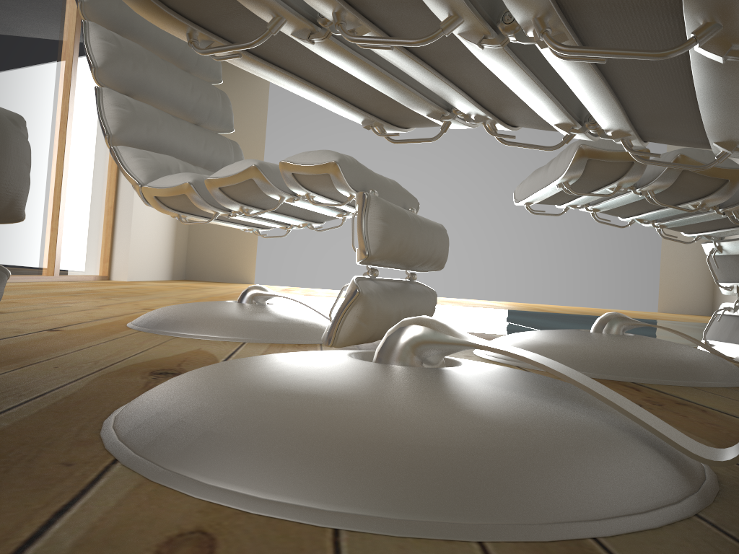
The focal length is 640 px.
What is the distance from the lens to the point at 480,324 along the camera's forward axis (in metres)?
2.42

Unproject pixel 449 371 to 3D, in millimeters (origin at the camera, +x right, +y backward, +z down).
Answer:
(71, -570, 102)

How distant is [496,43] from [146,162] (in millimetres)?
1067

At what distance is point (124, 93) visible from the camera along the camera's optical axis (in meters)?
1.52

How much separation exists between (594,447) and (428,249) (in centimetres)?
98

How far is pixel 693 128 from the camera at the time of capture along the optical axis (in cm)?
61

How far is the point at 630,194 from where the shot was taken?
1.25m

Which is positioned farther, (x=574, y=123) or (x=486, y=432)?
(x=574, y=123)

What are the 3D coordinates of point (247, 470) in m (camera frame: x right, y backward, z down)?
(-0.08, -0.40, 0.13)

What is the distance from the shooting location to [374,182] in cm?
137

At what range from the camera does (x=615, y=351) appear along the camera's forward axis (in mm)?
1162

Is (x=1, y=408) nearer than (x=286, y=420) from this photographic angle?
No

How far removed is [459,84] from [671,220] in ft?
3.19

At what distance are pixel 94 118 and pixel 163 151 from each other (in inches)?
123

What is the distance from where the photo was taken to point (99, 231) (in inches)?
178

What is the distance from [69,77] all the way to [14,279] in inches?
50.6

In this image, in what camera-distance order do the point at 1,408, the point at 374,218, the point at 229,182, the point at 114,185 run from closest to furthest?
the point at 1,408 < the point at 374,218 < the point at 229,182 < the point at 114,185

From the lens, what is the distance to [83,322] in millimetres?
1432

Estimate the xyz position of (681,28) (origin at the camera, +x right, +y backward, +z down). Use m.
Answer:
(0.19, -0.39, -0.14)

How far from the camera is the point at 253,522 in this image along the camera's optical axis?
36 cm

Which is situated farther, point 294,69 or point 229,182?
point 229,182

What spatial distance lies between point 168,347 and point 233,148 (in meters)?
0.83

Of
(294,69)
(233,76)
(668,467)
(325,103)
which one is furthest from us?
(233,76)
